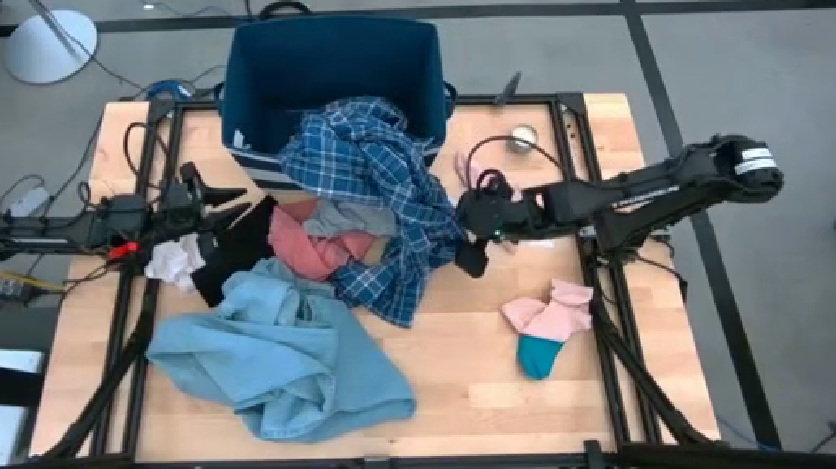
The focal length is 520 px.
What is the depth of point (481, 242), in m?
0.908
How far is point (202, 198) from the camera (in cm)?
90.3
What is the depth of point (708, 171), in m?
0.682
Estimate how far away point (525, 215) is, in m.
0.789
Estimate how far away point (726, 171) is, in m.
0.726
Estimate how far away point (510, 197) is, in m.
0.950
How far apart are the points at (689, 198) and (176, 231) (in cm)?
81.6
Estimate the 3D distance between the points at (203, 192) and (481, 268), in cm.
50.0
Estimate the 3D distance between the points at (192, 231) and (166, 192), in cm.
8.0
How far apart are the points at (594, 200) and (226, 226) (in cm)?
59.7
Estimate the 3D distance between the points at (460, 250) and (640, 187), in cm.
30.0
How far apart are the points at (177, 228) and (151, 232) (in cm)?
4.4
